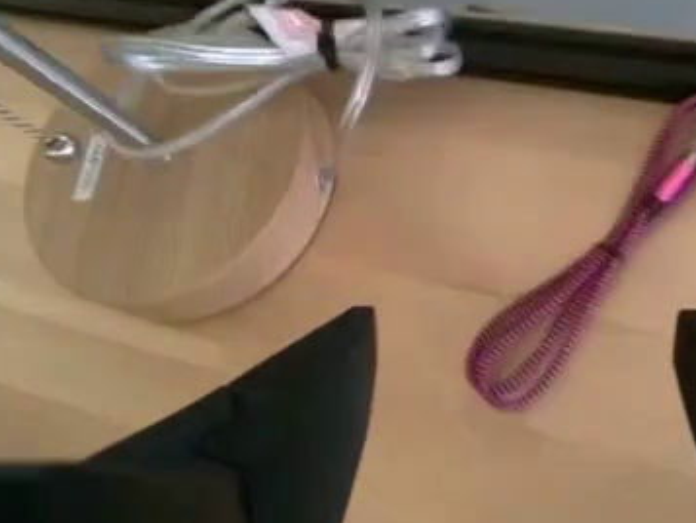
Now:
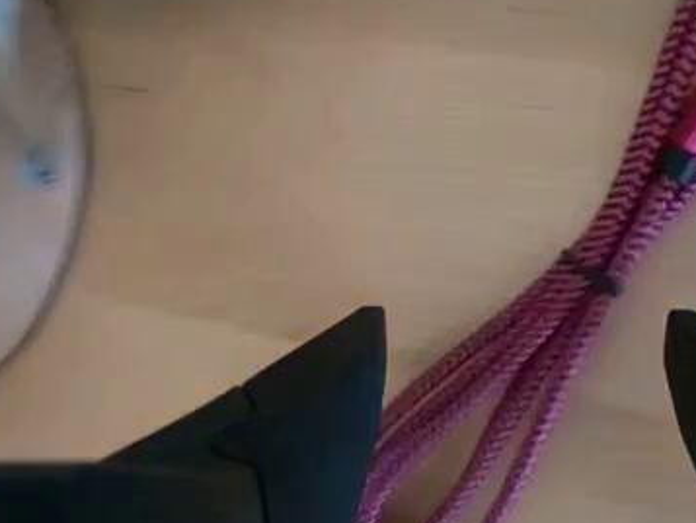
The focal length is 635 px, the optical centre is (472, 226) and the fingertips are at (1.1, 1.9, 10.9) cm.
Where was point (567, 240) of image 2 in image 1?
[596, 239]
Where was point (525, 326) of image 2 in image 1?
[573, 277]
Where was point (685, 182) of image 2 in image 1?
[655, 211]
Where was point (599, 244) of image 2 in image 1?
[613, 238]
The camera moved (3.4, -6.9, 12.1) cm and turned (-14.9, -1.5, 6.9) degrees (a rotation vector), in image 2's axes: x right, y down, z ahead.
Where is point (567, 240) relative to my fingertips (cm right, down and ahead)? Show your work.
Same point in image 1: (596, 239)
Lens distortion: small
Without the rotation = (596, 239) rotated by (14.9, 1.5, -6.9) degrees = (608, 54)
Parallax in y = 54 - 240 = -186 px
Pixels from centre = 54 - 226 = -172 px
Depth = (focal length · move down - pixels from centre · move ahead) / parallax = (635 · (-6.9) - (-172) · 12.1) / (-186) = (-4381.5 - (-2081.2)) / (-186) = -2300.3 / (-186) = 12.4 cm
Right of the camera = (x - centre x) · depth / focal length = (567 - 472) · 12.4 / 635 = 1.9 cm
Down from the camera = (y - centre y) · depth / focal length = (240 - 226) · 12.4 / 635 = 0.3 cm
Offset = (right, down, depth) - fingertips = (1.9, 0.3, 12.4) - (1.1, 1.9, 10.9) = (0.8, -1.6, 1.5) cm
If I closed now, would that point be between the fingertips? no
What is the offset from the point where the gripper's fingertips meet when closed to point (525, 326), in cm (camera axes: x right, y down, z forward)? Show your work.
Same point in image 1: (573, 277)
Lens distortion: small
Without the rotation = (573, 277) rotated by (14.9, 1.5, -6.9) degrees = (587, 97)
Parallax in y = 97 - 326 = -229 px
Pixels from centre = 97 - 226 = -129 px
Depth = (focal length · move down - pixels from centre · move ahead) / parallax = (635 · (-6.9) - (-129) · 12.1) / (-229) = (-4381.5 - (-1560.9)) / (-229) = -2820.6 / (-229) = 12.3 cm
Right of the camera = (x - centre x) · depth / focal length = (525 - 472) · 12.3 / 635 = 1.0 cm
Down from the camera = (y - centre y) · depth / focal length = (326 - 226) · 12.3 / 635 = 1.9 cm
Offset = (right, down, depth) - fingertips = (1.0, 1.9, 12.3) - (1.1, 1.9, 10.9) = (-0.1, 0.0, 1.4) cm
If I closed now, would that point be between the fingertips? maybe
